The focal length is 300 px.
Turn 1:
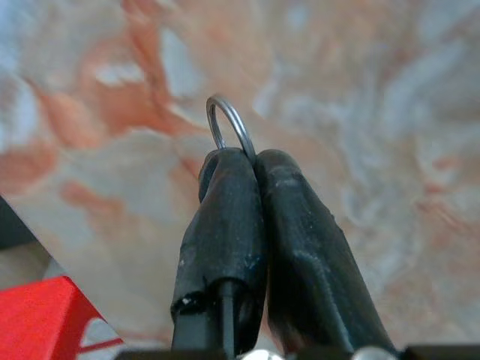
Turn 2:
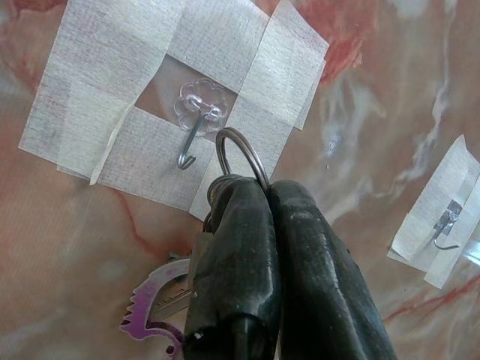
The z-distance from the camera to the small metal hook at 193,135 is 12.9 cm.
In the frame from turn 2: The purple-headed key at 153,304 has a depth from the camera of 15.0 cm.
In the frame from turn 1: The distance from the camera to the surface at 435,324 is 33.3 cm.
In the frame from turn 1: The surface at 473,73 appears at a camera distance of 19.5 cm.
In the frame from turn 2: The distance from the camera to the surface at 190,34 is 11.6 cm.
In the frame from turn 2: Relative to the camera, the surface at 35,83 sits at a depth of 10.1 cm.
